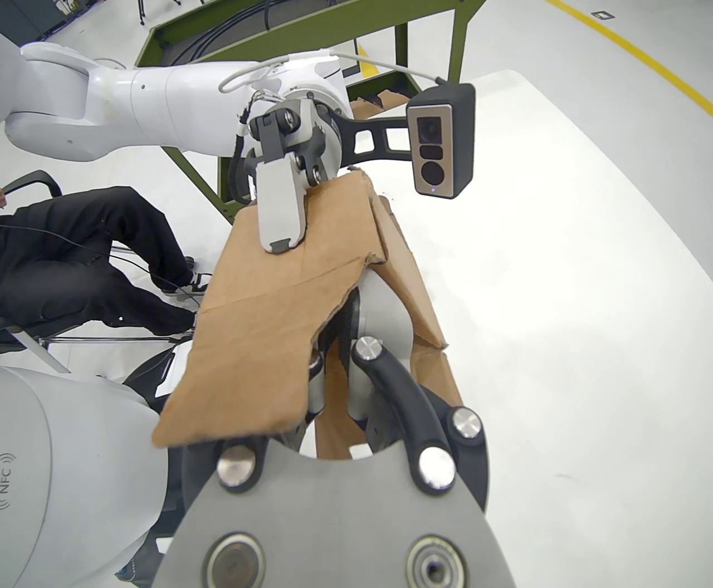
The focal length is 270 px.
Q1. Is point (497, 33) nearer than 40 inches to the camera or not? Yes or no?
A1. No.

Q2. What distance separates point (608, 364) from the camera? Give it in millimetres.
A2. 291 millimetres.

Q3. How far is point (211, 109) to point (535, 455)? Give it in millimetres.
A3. 502 millimetres.

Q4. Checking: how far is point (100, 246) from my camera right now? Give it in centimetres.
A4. 73.9 centimetres.

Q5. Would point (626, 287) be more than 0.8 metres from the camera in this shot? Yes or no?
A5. No.

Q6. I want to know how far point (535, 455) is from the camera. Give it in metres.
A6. 0.278 metres.

